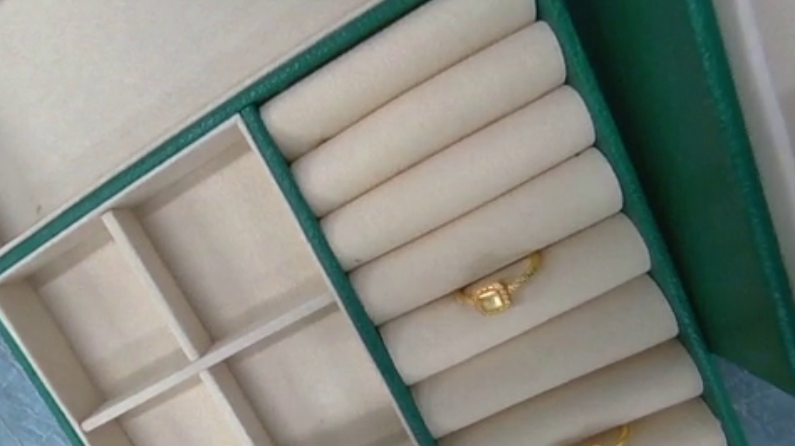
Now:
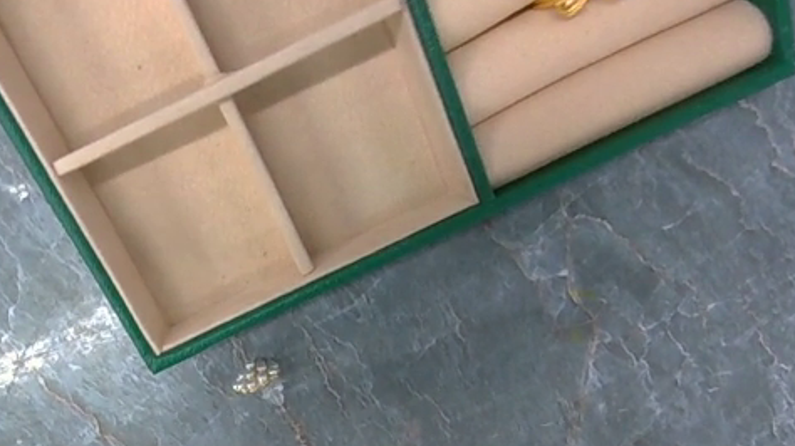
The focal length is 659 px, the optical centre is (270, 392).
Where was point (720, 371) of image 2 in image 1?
out of view
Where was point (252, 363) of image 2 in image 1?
out of view
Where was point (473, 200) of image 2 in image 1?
out of view
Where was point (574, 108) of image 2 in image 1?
out of view
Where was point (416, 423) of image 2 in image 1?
out of view
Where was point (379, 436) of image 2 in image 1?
out of view
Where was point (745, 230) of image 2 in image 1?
out of view
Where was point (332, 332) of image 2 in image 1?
out of view
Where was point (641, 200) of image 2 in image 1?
out of view
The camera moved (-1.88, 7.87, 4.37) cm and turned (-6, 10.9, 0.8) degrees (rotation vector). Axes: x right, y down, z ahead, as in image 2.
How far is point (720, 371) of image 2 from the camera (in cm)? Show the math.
Same point in image 1: out of view, so can't triangulate
Estimated depth ≈ 18.7 cm
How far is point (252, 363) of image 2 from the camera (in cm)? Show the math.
Same point in image 1: out of view, so can't triangulate
Estimated depth ≈ 18.3 cm
